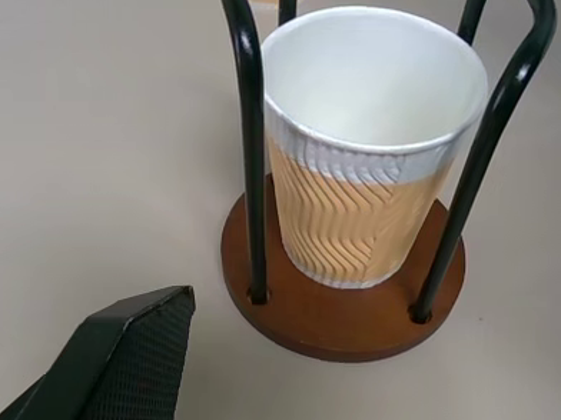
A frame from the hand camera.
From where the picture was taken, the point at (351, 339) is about 21.3 cm away.
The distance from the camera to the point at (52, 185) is 27.0 cm.
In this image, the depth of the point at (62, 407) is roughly 6.3 cm.
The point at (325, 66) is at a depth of 20.0 cm.
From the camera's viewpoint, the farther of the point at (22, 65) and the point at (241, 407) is the point at (22, 65).
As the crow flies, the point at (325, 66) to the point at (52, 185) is 14.5 cm.
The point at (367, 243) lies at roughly 19.4 cm from the camera.
